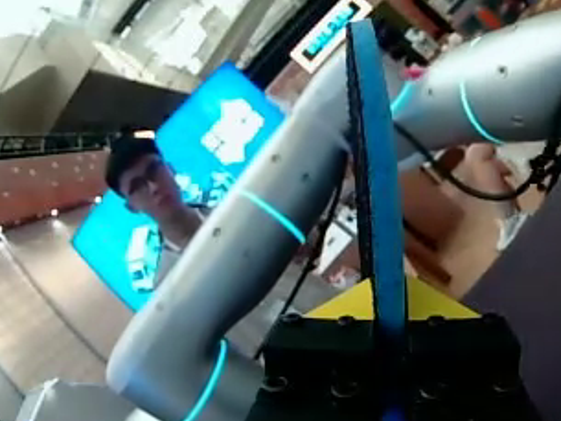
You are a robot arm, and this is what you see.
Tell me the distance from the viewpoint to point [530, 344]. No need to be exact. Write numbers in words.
Fifty-eight centimetres.
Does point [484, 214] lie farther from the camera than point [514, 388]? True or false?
True.
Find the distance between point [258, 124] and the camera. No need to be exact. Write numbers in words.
One hundred fifty-four centimetres.
